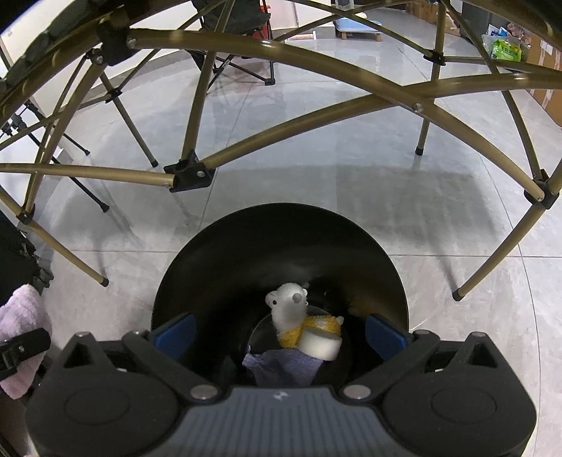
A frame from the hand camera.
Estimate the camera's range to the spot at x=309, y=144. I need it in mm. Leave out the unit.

692

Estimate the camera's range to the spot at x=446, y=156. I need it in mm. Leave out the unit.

616

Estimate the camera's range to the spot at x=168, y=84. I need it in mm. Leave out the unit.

1160

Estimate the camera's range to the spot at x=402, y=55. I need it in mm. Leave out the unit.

1041

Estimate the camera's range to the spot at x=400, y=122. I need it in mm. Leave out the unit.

706

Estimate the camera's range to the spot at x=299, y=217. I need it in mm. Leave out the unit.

258

